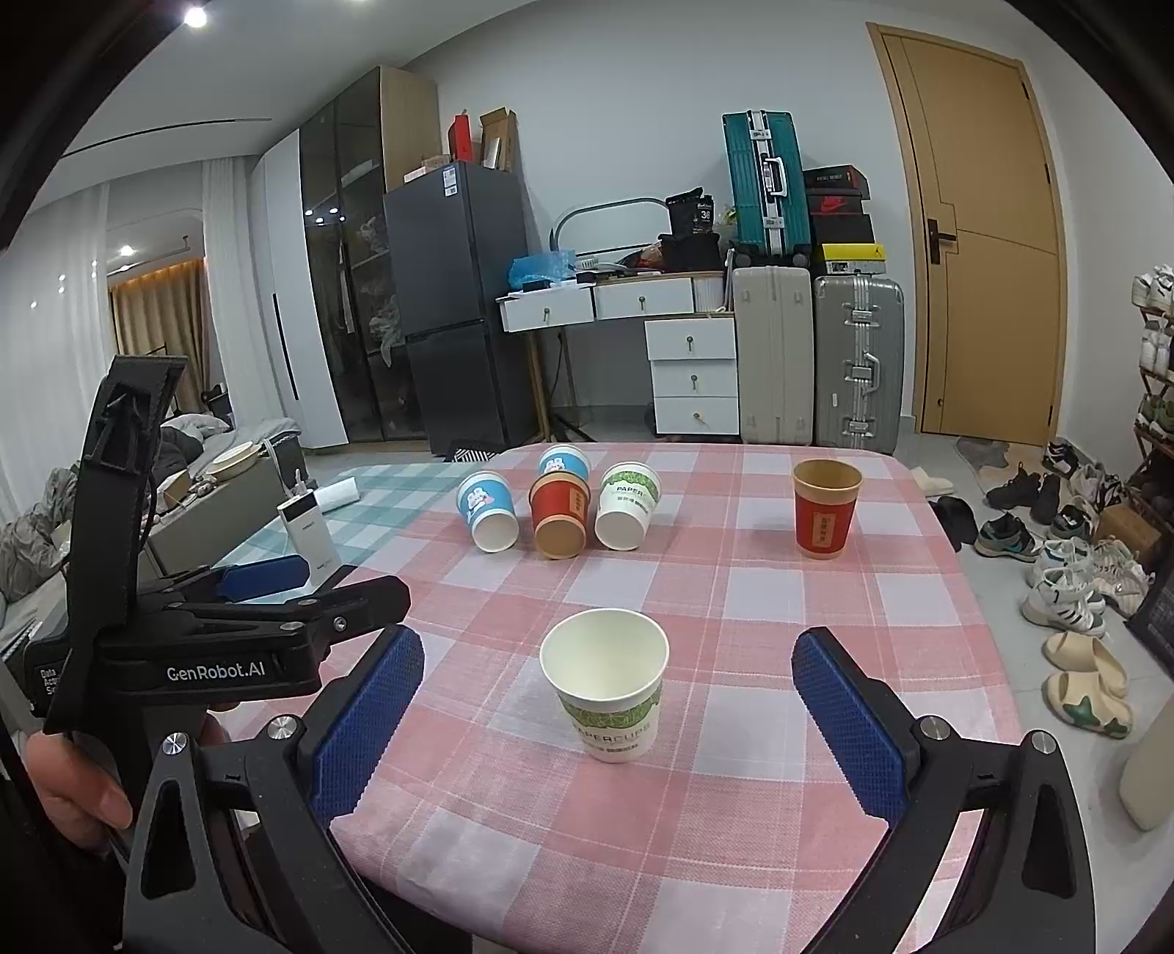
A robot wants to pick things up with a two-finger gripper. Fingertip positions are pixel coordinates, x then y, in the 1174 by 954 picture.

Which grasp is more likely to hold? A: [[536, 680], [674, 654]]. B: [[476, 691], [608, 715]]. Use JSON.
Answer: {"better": "A", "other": "finger_hits_object"}

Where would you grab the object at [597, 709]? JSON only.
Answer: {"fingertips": [[536, 693], [680, 668]]}

